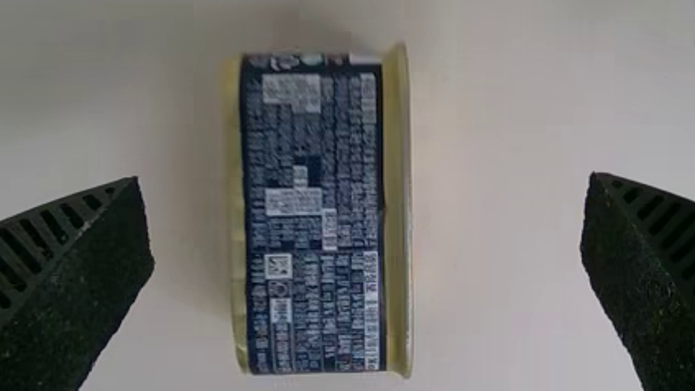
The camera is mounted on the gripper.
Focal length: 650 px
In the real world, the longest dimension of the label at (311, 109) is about 0.086 metres.
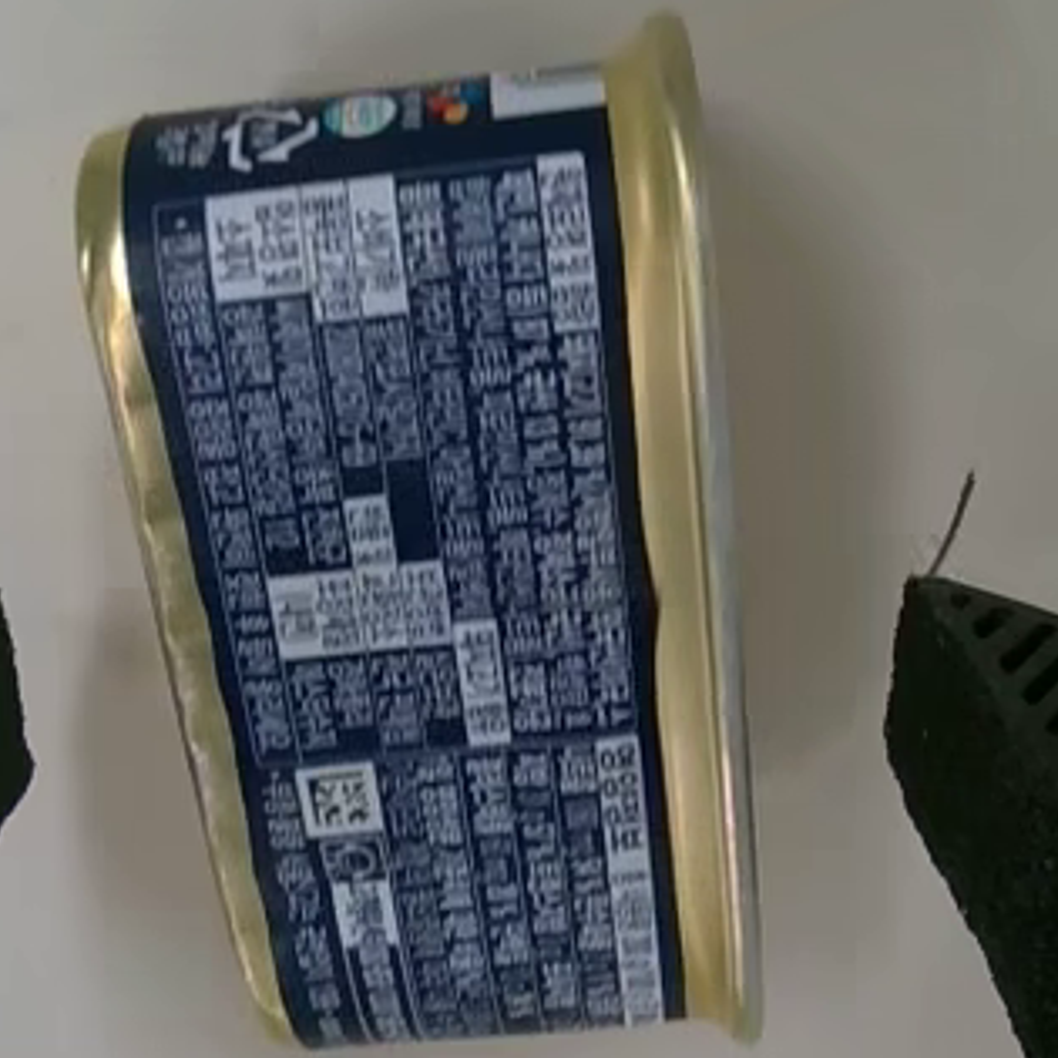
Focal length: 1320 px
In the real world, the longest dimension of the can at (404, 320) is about 0.087 metres.
